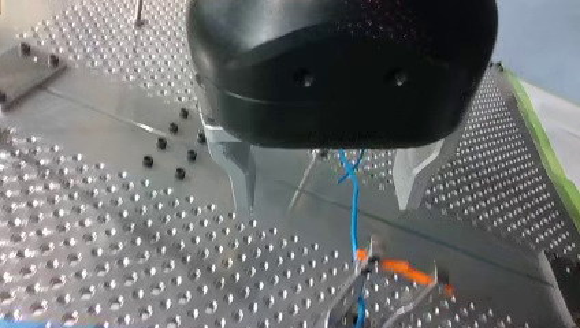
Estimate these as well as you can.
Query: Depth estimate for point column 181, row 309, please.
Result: 0.293m
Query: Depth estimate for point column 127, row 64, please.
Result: 0.486m
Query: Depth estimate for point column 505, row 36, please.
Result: 1.054m
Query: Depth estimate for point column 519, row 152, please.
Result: 0.690m
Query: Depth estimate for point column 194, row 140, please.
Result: 0.430m
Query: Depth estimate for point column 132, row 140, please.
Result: 0.398m
